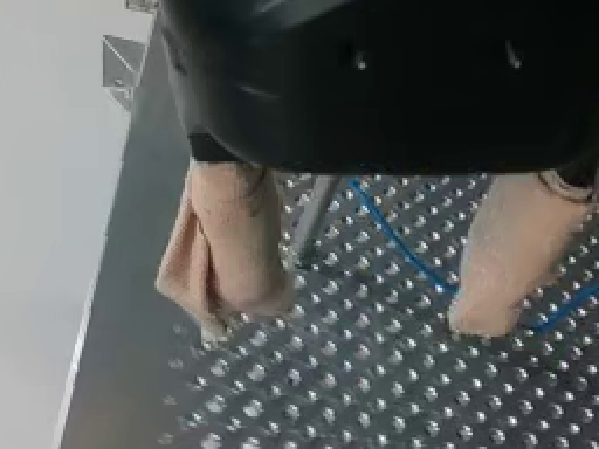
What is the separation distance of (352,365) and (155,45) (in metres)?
0.259

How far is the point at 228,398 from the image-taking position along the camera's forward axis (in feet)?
1.246

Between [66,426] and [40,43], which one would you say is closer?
[66,426]

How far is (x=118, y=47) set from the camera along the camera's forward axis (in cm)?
51.1

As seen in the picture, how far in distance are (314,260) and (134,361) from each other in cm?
12.3

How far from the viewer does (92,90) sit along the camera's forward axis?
1.945 feet

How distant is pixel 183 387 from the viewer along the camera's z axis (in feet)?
1.240

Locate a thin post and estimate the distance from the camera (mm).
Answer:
(307, 223), 401 mm

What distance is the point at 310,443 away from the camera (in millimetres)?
376

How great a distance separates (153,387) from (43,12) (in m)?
0.391

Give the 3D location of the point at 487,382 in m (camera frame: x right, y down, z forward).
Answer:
(0.112, 0.094, 0.418)

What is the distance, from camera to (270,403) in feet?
1.257

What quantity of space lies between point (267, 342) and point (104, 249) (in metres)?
0.107

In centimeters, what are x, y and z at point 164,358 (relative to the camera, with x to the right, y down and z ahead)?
(-7.2, 7.2, 38.4)

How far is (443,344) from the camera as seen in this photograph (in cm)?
42.6

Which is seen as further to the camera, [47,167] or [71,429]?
[47,167]

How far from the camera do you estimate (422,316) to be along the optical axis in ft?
1.416

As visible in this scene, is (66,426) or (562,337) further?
(562,337)
